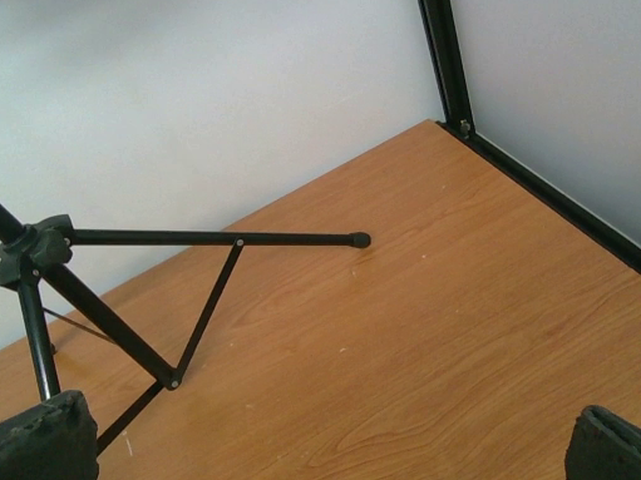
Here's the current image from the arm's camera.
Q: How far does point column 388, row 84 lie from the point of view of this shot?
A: around 26.1in
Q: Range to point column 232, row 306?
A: around 22.4in
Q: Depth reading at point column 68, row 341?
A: around 25.3in
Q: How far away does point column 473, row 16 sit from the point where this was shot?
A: around 22.4in
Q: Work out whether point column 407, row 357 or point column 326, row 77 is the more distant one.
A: point column 326, row 77
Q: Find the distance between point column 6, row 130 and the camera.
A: around 21.8in
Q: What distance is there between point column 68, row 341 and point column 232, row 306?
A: around 9.8in
